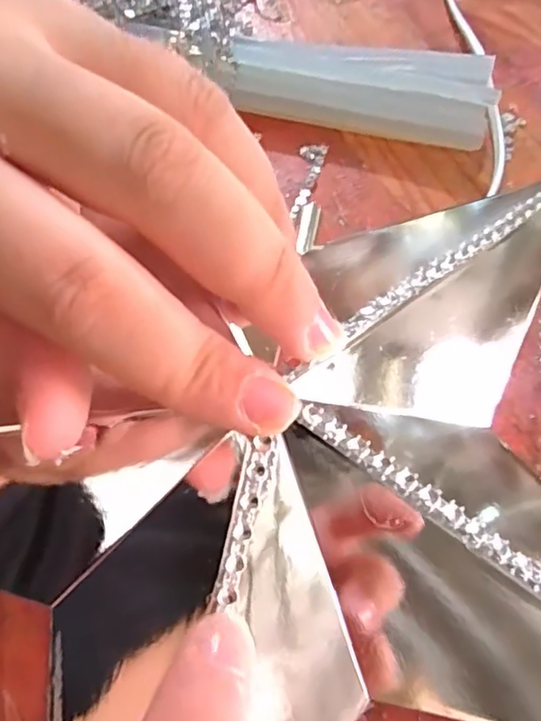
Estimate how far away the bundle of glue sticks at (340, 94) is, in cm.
27.9
